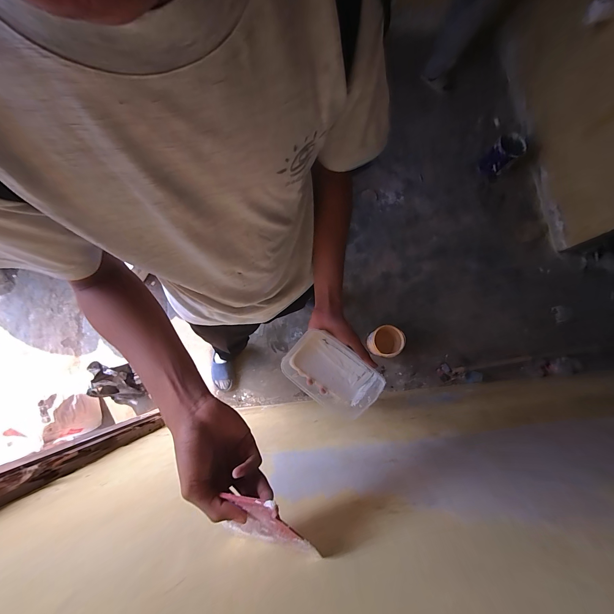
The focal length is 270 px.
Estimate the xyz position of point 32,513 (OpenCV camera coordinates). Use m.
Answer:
(-0.453, 0.342, 0.441)

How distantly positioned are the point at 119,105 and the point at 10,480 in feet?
2.355

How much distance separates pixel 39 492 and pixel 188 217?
64.5 centimetres

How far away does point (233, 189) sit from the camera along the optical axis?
26.1cm

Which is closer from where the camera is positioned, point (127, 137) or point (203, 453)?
point (127, 137)

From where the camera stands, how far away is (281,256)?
0.431 m

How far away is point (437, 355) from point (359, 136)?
134.1 centimetres

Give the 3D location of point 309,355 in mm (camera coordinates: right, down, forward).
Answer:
(5, 94, 515)

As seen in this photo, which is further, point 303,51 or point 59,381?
point 59,381

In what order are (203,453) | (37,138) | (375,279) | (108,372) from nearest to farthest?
(37,138), (203,453), (108,372), (375,279)

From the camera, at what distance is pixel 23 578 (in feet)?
0.969

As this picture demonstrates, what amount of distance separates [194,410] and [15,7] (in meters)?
0.309

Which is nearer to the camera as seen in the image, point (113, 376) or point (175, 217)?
point (175, 217)

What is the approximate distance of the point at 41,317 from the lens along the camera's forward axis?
55.66 inches

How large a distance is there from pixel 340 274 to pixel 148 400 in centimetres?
133.4

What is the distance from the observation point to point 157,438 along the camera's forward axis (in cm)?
88.7

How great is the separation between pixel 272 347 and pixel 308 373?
91.6 cm

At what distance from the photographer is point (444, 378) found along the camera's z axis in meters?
1.388

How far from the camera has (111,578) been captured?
0.282m

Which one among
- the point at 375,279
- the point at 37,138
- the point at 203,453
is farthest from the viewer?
the point at 375,279

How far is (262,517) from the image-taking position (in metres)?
0.266

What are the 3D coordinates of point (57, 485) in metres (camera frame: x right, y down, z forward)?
(-0.502, 0.359, 0.537)

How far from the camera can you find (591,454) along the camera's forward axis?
0.479 meters
